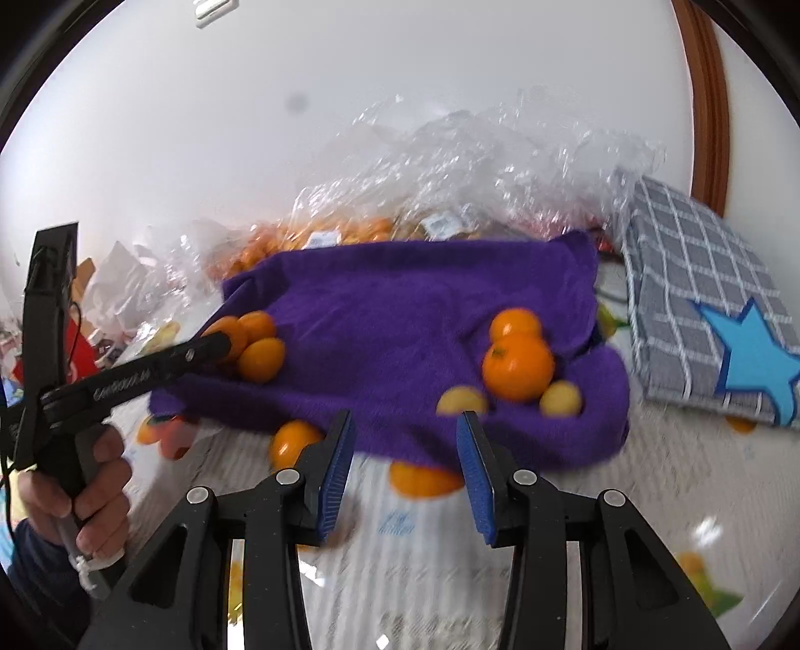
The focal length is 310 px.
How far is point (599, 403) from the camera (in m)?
0.142
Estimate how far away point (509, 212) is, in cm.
31.6
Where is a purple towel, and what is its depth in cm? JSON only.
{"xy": [381, 328], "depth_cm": 25.6}
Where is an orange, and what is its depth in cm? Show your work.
Position in the image: (520, 364)
Edge pixels: (508, 400), (527, 335)
Span in pixels = sqrt((527 - 508)**2 + (400 - 335)**2) = 68 px
Physical span ~ 3.8 cm
Distance = focal length * physical span / span in pixels = 310 * 3.8 / 68 = 17.3 cm
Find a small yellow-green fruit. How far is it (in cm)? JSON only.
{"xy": [562, 400], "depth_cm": 15.2}
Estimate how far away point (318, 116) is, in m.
0.357
